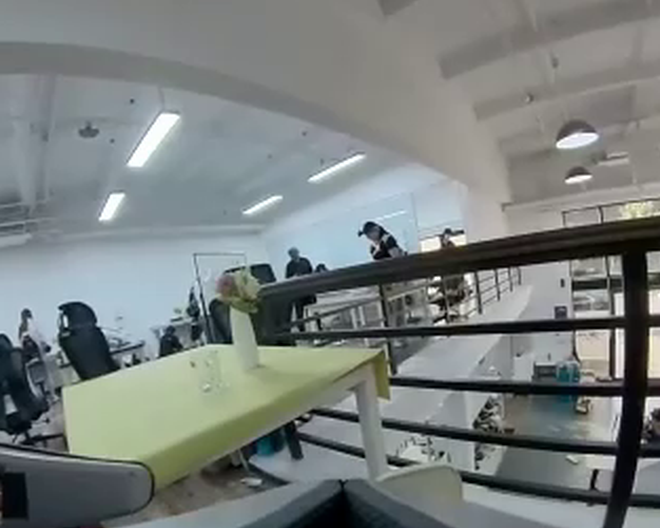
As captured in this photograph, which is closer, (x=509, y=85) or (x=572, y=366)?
(x=509, y=85)

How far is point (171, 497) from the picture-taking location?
1.330 m

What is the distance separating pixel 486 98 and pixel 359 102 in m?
3.360

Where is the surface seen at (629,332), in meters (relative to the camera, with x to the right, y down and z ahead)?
(0.708, 0.130, 0.563)

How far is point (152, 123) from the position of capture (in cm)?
297.4

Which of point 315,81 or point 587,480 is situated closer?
point 315,81

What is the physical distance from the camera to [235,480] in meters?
1.454

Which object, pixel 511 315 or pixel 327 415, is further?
pixel 511 315

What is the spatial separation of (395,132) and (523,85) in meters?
3.004

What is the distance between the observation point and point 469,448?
3134 mm

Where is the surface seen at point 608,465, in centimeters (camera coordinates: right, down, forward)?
(367.0, 245.2, 273.2)

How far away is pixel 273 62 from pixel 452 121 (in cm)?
329.0

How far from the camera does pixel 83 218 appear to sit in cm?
529.3

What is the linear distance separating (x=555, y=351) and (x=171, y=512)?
746.8cm

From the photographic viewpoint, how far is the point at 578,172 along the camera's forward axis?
4995mm

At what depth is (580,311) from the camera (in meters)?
5.657

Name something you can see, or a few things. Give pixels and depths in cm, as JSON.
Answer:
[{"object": "lid", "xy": [422, 482], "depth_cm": 47.6}]

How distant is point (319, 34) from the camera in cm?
229.0
